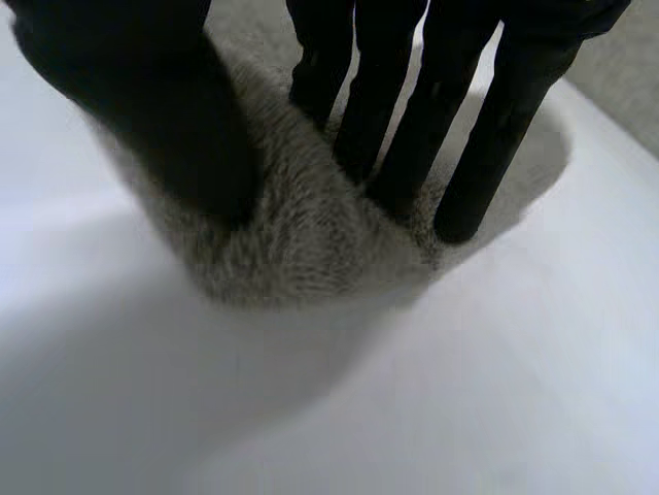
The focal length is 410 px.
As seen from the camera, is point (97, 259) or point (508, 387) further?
point (508, 387)

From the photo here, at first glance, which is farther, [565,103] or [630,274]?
[565,103]

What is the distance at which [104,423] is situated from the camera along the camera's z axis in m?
0.090

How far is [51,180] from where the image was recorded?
0.119m

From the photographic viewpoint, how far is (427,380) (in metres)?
0.133

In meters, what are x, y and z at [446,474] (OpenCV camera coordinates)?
(0.034, 0.066, 0.115)

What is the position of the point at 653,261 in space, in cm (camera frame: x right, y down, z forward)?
(23.8, 1.3, 29.2)

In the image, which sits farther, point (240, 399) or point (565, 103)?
point (565, 103)

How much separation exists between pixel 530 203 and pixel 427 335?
0.155 m

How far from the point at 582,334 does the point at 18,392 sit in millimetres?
217

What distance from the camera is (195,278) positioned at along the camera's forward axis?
121 mm

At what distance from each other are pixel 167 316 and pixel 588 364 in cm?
17.8

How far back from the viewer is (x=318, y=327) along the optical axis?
0.414 feet

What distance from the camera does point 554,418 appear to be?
14.9 cm

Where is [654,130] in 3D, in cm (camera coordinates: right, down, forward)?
(43.6, -15.1, 53.4)

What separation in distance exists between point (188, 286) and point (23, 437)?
5.1 centimetres

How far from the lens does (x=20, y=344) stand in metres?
0.092

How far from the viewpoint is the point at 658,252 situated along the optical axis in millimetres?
309

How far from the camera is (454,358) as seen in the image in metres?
0.144

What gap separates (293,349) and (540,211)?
0.205m

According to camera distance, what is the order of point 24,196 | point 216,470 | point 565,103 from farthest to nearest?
point 565,103 > point 24,196 > point 216,470

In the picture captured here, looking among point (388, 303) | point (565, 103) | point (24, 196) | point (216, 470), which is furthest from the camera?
point (565, 103)

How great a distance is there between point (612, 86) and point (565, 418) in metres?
0.577
